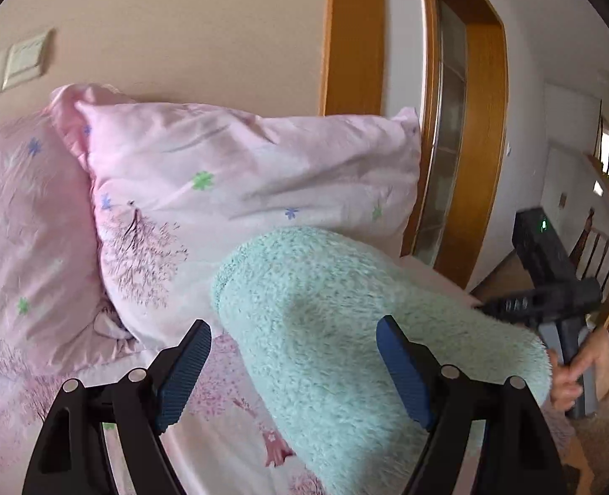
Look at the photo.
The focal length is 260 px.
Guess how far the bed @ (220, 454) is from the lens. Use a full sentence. The estimated depth of the bed @ (220, 454) from the camera is 17.7 centimetres.
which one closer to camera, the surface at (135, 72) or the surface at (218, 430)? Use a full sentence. Of the surface at (135, 72) and the surface at (218, 430), the one in front from the camera's view is the surface at (218, 430).
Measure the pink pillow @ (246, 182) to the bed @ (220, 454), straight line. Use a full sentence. The 3D distance between the pink pillow @ (246, 182) and the bed @ (220, 454) comes to 27.4 centimetres.
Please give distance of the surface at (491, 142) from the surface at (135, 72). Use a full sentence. The 3D distance between the surface at (491, 142) and the surface at (135, 72) comes to 158.0 centimetres.
